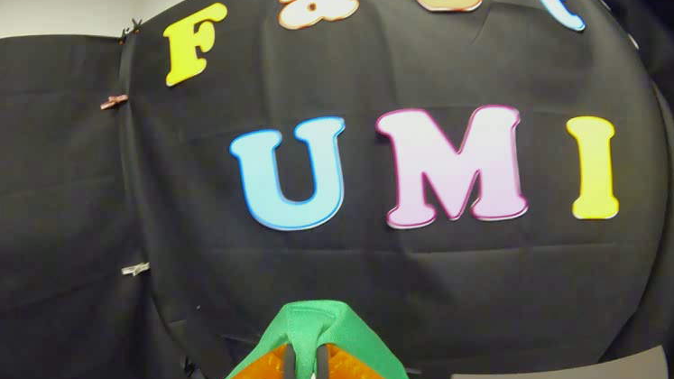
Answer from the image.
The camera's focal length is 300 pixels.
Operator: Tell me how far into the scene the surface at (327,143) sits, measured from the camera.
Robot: 754mm
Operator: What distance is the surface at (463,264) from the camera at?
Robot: 681mm
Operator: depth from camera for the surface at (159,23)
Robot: 895mm
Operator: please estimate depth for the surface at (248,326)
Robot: 856mm
